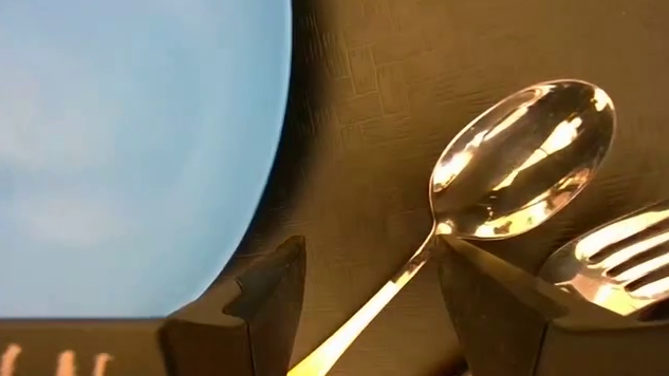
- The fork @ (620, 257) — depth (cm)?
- 9.3 centimetres
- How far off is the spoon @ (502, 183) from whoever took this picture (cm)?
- 9.7 centimetres
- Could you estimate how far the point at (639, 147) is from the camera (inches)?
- 3.7 inches
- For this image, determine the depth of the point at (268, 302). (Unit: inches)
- 2.7 inches
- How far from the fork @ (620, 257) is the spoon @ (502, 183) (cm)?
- 3.7 centimetres
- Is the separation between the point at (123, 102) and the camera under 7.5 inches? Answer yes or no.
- yes
